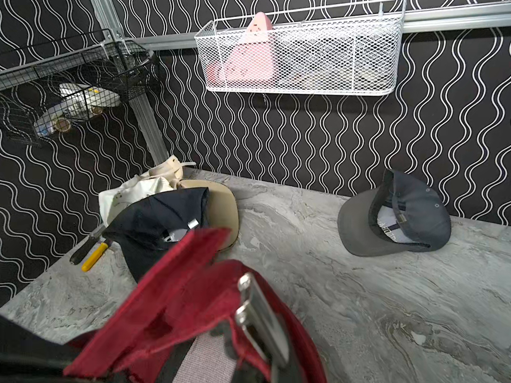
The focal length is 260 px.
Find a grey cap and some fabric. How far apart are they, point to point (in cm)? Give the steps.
Grey cap: at (394, 218), depth: about 62.7 cm
Fabric: at (167, 211), depth: about 58.8 cm
Difference across the image: about 53.3 cm
Depth difference = 62.7 - 58.8 = 3.9 cm
Straight-line distance = sqrt(difference across the image^2 + depth difference^2) = sqrt(53.3^2 + 3.9^2) = 53.4 cm
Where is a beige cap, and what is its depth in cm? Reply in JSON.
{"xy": [222, 201], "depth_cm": 67.9}
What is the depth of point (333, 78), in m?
0.49
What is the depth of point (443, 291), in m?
0.48
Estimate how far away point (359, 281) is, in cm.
51.7
